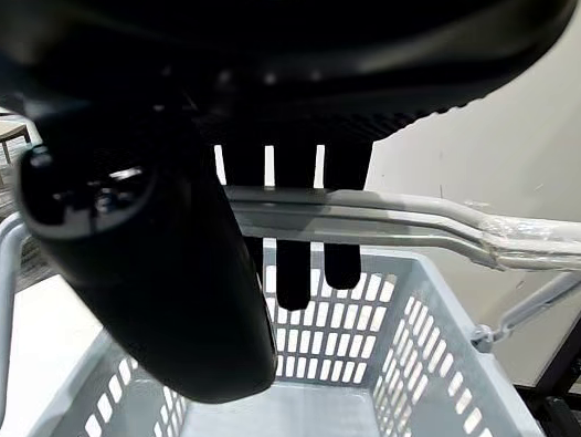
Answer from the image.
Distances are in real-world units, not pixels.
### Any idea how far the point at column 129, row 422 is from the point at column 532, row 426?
24 centimetres

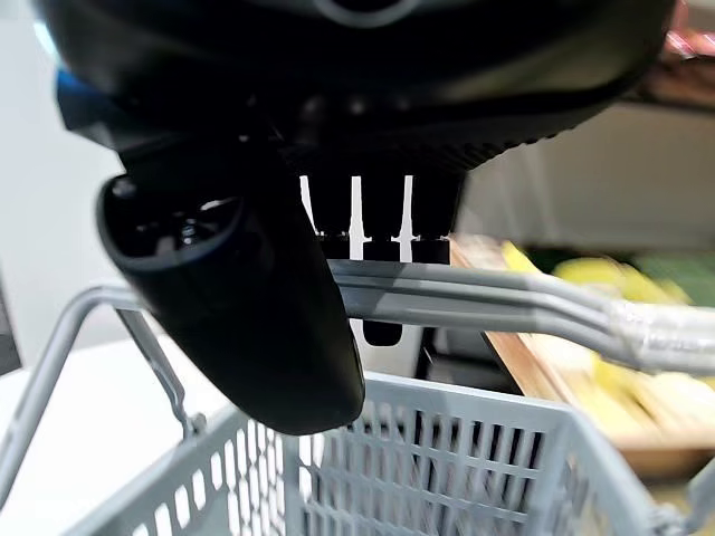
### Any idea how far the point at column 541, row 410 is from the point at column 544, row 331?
19 centimetres

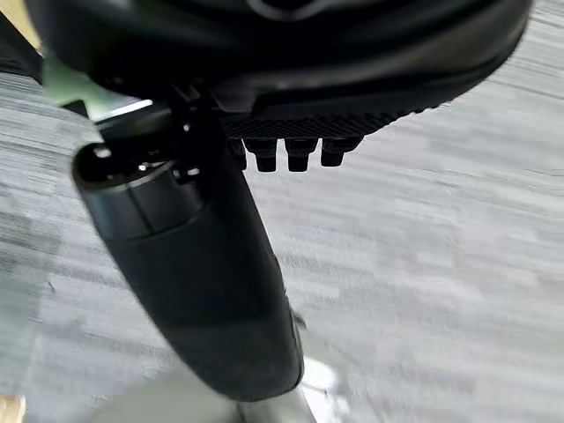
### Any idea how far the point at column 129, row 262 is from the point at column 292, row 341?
6 centimetres

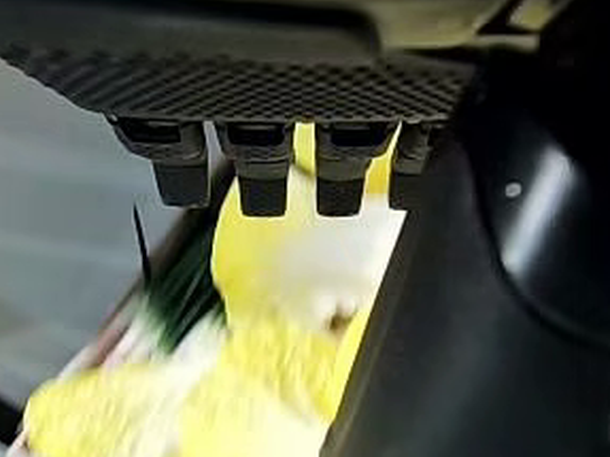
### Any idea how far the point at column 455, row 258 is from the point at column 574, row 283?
1 centimetre

